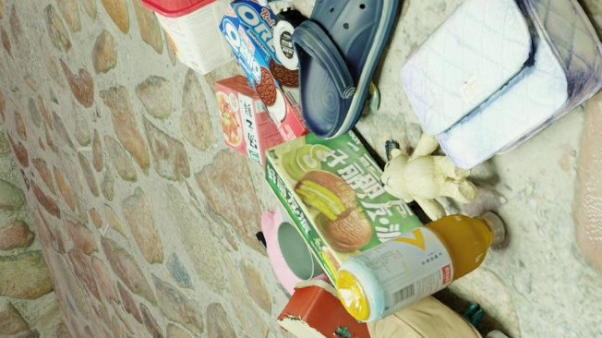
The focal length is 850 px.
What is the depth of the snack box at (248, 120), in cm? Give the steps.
Edges: (217, 81), (263, 163)
Actual span across the view ≈ 13.8 cm
Apparent span = √((263 − 217)² + (163 − 81)²) = 94 px
Distance = focal length × actual span ÷ apparent span = 850 × 13.8 ÷ 94 = 124.8 cm
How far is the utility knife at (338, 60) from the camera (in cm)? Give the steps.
Edges: (365, 4), (372, 108)
Actual span across the view ≈ 12.4 cm
Apparent span = √((372 − 365)² + (108 − 4)²) = 104 px
Distance = focal length × actual span ÷ apparent span = 850 × 12.4 ÷ 104 = 101.3 cm
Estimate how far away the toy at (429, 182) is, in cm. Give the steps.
Edges: (393, 141), (458, 203)
Actual span across the view ≈ 9.7 cm
Apparent span = √((458 − 393)² + (203 − 141)²) = 90 px
Distance = focal length × actual span ÷ apparent span = 850 × 9.7 ÷ 90 = 91.6 cm
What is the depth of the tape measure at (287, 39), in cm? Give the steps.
Edges: (291, 7), (284, 66)
Actual span across the view ≈ 7.5 cm
Apparent span = √((291 − 284)² + (66 − 7)²) = 59 px
Distance = focal length × actual span ÷ apparent span = 850 × 7.5 ÷ 59 = 108.1 cm
